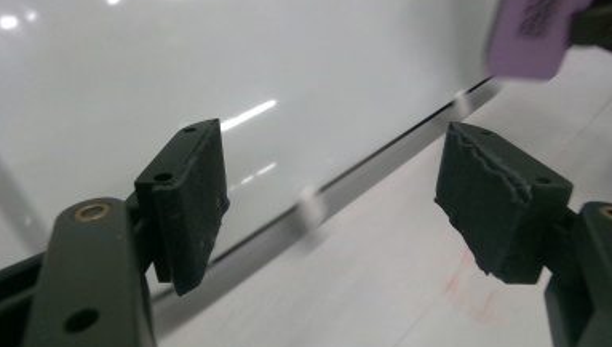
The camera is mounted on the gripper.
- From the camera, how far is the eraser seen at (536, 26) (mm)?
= 227
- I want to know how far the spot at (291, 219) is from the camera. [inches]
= 8.9
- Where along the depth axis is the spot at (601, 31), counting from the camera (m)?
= 0.215
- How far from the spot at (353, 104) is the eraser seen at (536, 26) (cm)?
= 13.4
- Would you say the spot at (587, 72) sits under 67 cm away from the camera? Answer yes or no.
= yes
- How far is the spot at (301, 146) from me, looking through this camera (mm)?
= 201
